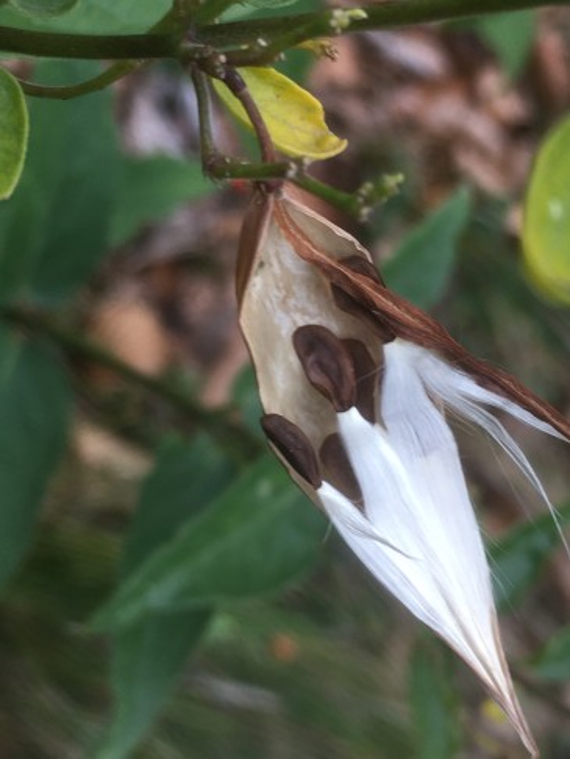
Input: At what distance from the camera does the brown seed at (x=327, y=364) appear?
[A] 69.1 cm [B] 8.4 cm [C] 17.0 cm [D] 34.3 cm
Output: C
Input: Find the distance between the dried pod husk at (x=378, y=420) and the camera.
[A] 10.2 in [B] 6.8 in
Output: B
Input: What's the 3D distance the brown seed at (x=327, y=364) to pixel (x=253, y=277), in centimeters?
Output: 1.0 cm
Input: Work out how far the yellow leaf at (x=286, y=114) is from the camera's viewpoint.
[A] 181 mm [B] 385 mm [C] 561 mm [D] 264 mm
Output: A
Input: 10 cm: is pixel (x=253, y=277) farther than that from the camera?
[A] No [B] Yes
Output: B
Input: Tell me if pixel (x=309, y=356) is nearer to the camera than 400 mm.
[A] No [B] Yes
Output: B
